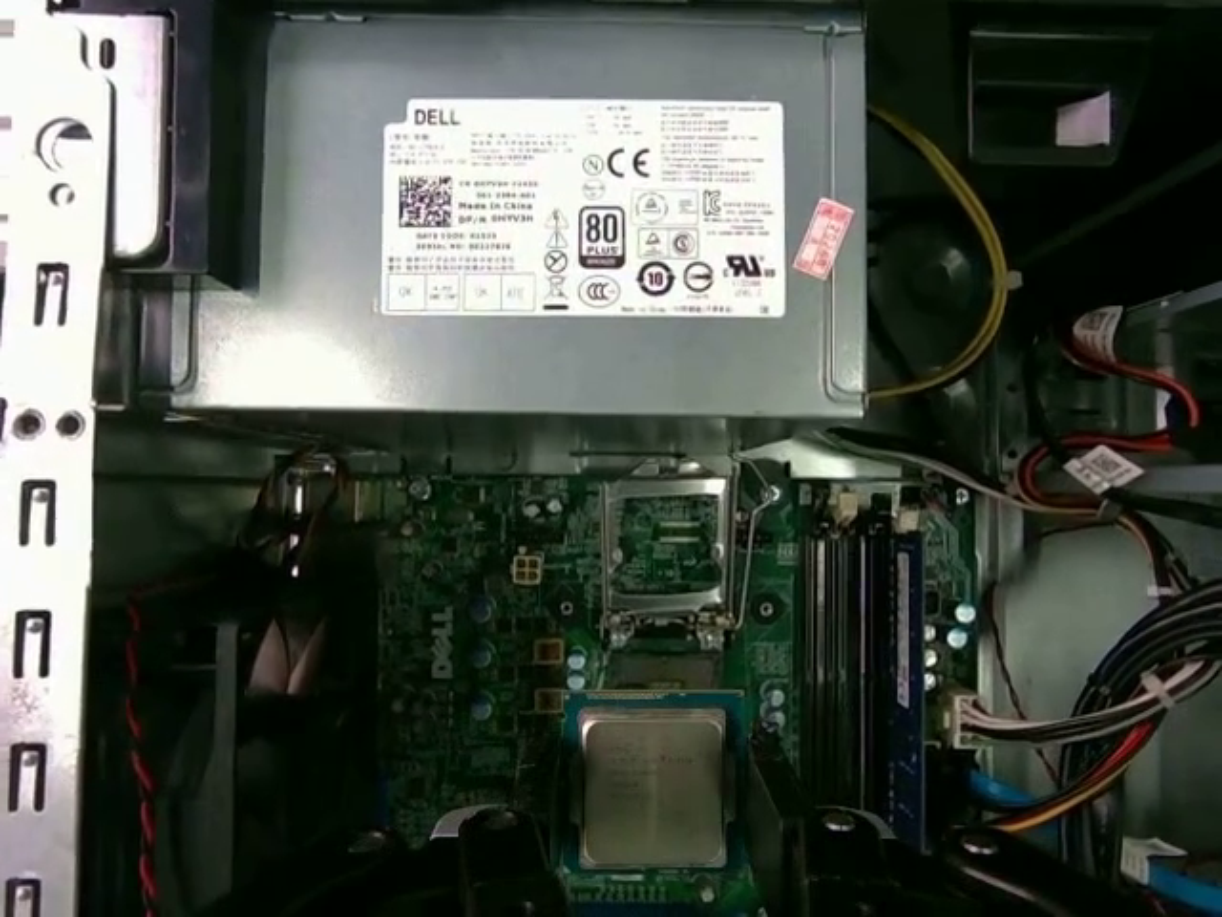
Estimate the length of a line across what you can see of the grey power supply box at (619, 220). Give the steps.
Real span ≈ 11.6 cm
Edges: (262, 217), (863, 223)
Apparent span = √((863 - 262)² + (223 - 217)²) = 601 px
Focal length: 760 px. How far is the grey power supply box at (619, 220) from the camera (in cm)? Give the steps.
Distance = focal length × real span / apparent span = 760 × 11.6 / 601 = 14.7 cm
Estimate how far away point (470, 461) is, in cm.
29.1
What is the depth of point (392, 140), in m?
0.145
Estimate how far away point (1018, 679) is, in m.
0.297
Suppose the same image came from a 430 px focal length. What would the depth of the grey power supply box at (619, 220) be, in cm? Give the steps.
Distance = focal length × real span / apparent span = 430 × 11.6 / 601 = 8.3 cm
